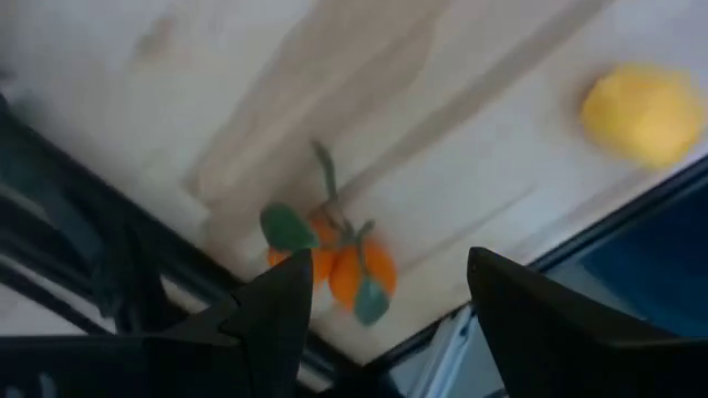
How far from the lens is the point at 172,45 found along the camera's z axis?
0.19 meters

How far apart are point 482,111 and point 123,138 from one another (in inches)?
8.53

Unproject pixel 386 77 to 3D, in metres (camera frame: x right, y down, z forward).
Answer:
(0.017, -0.071, 0.204)

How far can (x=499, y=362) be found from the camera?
8.7cm

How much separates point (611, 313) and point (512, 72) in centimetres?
17.5

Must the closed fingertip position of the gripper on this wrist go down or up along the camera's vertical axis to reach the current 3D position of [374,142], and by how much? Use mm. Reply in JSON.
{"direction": "up", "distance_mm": 57}

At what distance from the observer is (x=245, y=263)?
263 millimetres

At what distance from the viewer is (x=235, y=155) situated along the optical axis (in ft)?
0.73

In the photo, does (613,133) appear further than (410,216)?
No

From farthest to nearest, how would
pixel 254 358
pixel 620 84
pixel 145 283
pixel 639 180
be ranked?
1. pixel 639 180
2. pixel 145 283
3. pixel 620 84
4. pixel 254 358

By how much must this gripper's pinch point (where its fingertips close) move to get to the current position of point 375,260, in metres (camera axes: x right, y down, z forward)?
(0.002, 0.018, 0.124)

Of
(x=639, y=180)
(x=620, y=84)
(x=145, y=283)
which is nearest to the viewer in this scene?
(x=620, y=84)

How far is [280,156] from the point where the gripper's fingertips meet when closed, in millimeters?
137

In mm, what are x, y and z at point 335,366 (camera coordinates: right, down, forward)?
(-19, 141, 307)

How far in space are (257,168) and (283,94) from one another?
51 mm

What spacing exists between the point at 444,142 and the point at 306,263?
0.508ft

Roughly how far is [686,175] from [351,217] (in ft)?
0.76

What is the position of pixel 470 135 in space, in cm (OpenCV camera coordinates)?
(7.1, -4.2, 22.3)

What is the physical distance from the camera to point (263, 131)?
21.5cm

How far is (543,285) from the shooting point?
78 mm

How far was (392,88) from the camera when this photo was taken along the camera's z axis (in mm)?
207

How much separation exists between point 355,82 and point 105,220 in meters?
0.17

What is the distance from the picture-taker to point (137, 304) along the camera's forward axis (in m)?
0.20

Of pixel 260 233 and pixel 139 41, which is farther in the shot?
pixel 260 233

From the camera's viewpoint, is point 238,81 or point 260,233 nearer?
point 238,81

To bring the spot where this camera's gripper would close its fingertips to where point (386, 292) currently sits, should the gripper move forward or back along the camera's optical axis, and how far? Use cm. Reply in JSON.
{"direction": "forward", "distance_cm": 11.1}

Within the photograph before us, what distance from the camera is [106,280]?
0.647 ft
